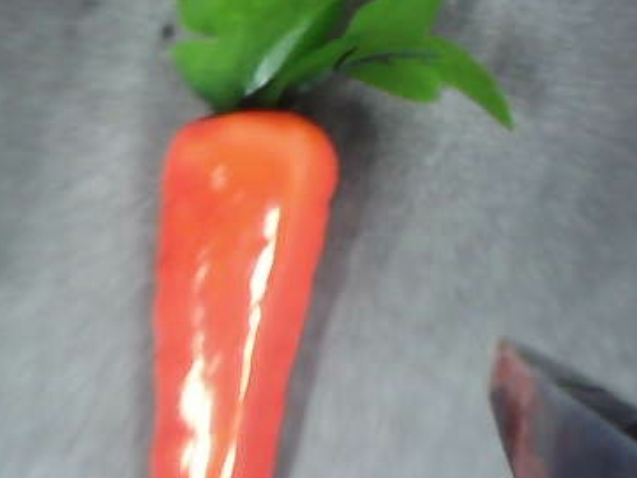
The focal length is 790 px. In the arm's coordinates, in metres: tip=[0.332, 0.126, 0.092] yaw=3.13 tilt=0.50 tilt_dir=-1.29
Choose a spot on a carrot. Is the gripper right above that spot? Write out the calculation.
Carrot: at (233, 260)
Spot straight below the gripper: (250, 341)
Error right in the picture ≈ -0.003 m
Error up in the picture ≈ 0.018 m
Picture right, in the arm's axes = (cos(yaw), sin(yaw)) = (cos(3.13), sin(3.13)) = (-1.000, 0.012)
Picture up, in the arm's axes = (-sin(yaw), cos(yaw)) = (-0.012, -1.000)
Move = error right × picture right + error up × picture up = -0.003 × (-1.000, 0.012) + 0.018 × (-0.012, -1.000) = (0.003, -0.018) m
Target = tip + move = (0.332, 0.126) + (0.003, -0.018) = (0.335, 0.108) m
Distance to move = √(0.003² + (-0.018)²) = 0.018 m
Lined up (within 0.02 m)? 0.018 < 0.02, so yes
